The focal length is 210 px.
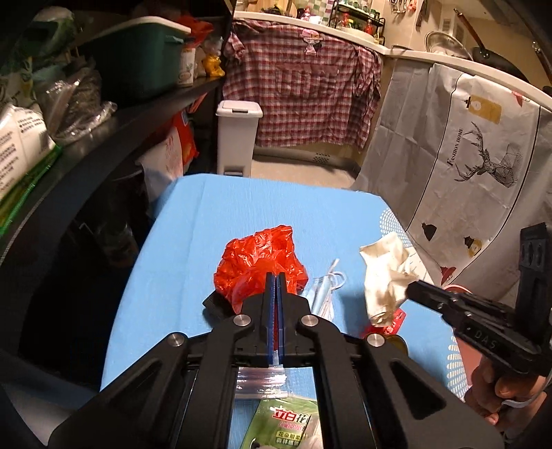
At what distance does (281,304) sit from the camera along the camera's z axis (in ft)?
0.302

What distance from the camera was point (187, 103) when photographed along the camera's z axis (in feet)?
1.393

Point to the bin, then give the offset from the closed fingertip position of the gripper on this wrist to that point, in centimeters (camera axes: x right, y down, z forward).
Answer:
(238, 138), offset (-16.3, -40.6, 72.5)

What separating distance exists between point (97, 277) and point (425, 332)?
0.557m

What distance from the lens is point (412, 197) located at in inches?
26.51

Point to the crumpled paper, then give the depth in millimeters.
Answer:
(383, 273), 191 millimeters

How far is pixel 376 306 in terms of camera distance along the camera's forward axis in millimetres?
181

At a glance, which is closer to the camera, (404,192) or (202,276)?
(202,276)

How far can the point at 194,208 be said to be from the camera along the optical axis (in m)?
0.329

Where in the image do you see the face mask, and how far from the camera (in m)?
[326, 290], 0.262 m

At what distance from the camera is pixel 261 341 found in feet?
0.229

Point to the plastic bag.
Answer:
[257, 263]

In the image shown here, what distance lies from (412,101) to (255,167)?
0.853 metres

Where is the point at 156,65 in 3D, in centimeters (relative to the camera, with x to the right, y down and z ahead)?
(-21.8, -28.9, 25.8)

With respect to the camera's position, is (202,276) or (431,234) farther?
(431,234)

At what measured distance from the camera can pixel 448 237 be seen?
0.505m

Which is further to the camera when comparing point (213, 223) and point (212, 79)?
point (212, 79)

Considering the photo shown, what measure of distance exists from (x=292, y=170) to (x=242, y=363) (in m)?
1.163

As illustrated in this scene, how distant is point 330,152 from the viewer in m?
1.194

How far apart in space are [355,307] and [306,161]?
1134 millimetres

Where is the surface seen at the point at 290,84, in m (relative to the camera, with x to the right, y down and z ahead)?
(0.069, -0.688, 0.875)
